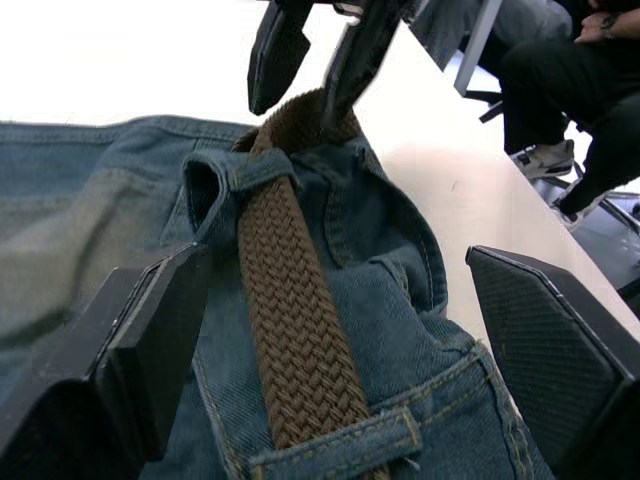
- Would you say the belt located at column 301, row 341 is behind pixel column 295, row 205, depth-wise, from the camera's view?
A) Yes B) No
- B)
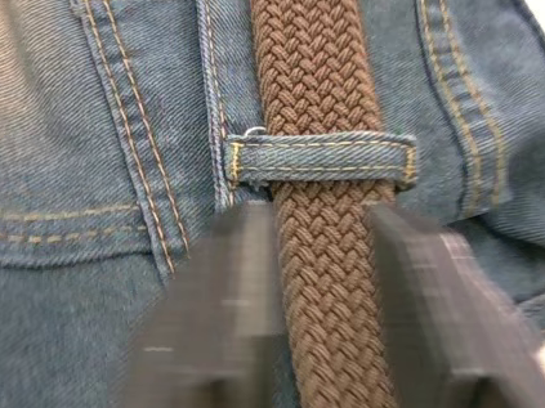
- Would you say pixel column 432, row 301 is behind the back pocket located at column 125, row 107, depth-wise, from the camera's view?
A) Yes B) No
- B)
